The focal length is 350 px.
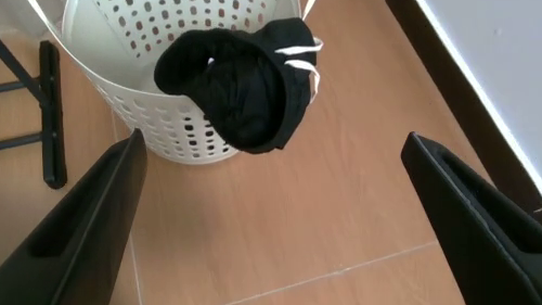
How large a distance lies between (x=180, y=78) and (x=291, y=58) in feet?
0.563

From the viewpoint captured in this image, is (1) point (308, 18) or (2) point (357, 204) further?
(1) point (308, 18)

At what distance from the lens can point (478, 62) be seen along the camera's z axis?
2.759 ft

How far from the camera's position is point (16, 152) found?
762 millimetres

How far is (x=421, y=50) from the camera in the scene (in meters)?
0.989

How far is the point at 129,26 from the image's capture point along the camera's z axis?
2.444ft

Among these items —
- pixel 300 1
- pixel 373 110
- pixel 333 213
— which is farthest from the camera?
pixel 373 110

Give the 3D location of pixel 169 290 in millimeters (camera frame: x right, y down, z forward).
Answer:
(-197, 268, 670)

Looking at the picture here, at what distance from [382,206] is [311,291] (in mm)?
248

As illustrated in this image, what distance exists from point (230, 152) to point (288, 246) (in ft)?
0.763

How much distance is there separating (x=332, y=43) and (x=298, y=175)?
1.372 feet

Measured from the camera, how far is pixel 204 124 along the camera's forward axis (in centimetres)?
57.8

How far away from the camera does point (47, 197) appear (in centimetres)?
72.4

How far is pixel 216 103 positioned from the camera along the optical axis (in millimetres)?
475

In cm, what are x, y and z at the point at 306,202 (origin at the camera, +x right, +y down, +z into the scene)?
(7.8, 10.9, 78.1)

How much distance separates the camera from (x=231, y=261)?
70.7cm

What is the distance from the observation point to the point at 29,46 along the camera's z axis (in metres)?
0.900

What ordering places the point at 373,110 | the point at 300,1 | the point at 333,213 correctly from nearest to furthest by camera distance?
the point at 300,1, the point at 333,213, the point at 373,110

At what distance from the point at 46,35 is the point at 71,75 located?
147 mm

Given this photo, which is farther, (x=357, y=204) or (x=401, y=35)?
(x=401, y=35)

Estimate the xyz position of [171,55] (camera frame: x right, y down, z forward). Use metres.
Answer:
(-0.149, -0.146, 0.528)

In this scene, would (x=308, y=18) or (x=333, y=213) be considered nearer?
(x=333, y=213)

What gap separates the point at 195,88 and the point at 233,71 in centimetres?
5.7
